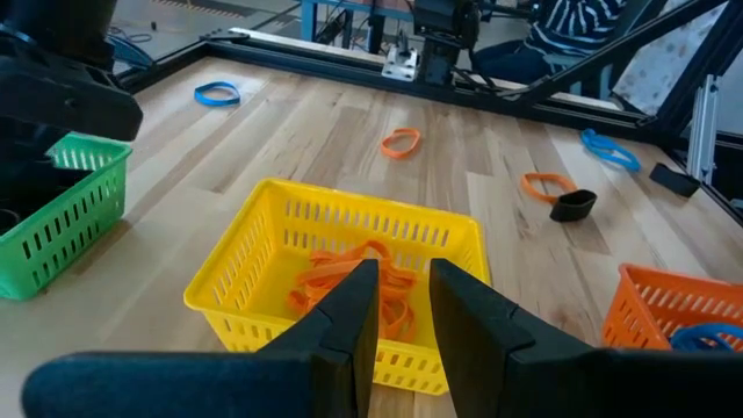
**Question:** Calculate the end-effector-frame translation, excluding approach, that aligns the gripper with the orange basket at (666, 301). Give it in millimeters. A rough figure will do.
**Answer:** Right by 184mm, down by 85mm.

**Question:** The gripper must shift which way to line up with the yellow basket at (297, 218), left or right?
**Answer:** Left.

**Question:** how far left-right is the green basket at (52, 237) relative to the hand
Give it in millimeters. A rough figure will do.
**Answer:** Left by 198mm.

**Question:** How far ahead along the tool axis is the green basket at (52, 237) from the TCP? Give it in millimeters. A rough figure will do.
**Answer:** 102mm.

**Question:** tcp to the orange basket at (666, 301) along the approach axis, how far
Give it in millimeters. A rough figure will do.
**Answer:** 116mm.

